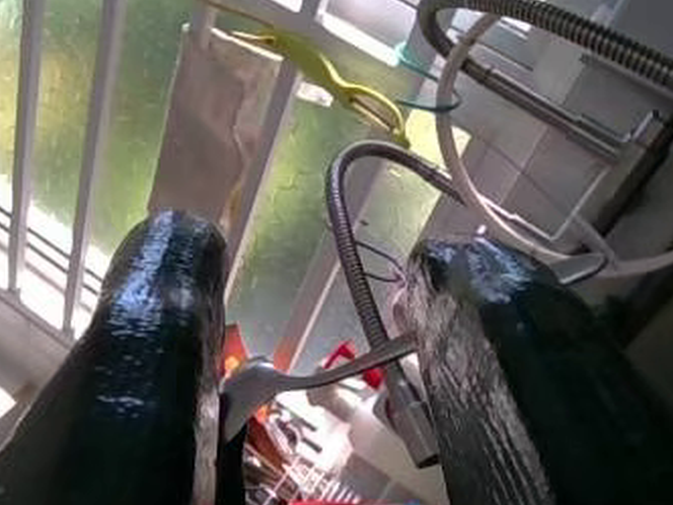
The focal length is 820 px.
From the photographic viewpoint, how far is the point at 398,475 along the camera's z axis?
816 mm

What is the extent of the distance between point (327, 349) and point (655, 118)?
45.5cm

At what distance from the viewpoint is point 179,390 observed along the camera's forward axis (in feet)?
0.216

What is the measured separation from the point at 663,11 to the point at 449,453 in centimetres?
53.6

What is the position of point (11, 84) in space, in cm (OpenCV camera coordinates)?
(-39.9, -20.6, 96.3)

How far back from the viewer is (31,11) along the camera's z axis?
856 millimetres

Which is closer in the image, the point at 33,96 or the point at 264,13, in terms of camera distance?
the point at 264,13

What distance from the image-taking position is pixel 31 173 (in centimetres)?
98.8

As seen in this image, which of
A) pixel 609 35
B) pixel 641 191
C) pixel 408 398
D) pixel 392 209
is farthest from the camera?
pixel 392 209

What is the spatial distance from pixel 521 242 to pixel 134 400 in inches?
22.59

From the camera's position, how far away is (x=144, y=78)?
857 mm

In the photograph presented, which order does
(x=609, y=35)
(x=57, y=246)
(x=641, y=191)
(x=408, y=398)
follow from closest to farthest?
1. (x=609, y=35)
2. (x=641, y=191)
3. (x=408, y=398)
4. (x=57, y=246)

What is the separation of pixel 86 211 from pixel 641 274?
62.6 cm

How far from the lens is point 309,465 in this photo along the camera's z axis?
2.884ft

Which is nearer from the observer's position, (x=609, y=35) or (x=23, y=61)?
(x=609, y=35)

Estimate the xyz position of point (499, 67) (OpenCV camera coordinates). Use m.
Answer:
(0.126, -0.145, 0.641)

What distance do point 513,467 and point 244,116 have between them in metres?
0.739

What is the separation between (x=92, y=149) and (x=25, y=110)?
10.9cm

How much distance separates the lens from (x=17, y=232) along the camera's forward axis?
1.025m

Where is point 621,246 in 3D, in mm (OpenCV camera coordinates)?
(205, -5, 595)

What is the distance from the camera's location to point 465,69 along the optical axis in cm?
60.0

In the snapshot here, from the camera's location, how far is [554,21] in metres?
0.433

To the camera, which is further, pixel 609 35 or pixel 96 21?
pixel 96 21
